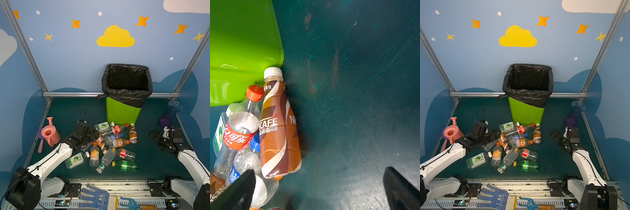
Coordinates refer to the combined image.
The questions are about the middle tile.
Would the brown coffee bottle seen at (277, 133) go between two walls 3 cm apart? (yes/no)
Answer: No
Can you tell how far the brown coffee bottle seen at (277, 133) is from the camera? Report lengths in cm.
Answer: About 19.5 cm from the camera.
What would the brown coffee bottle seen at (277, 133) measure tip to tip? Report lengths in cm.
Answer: I make the brown coffee bottle seen at (277, 133) about 16.4 cm.
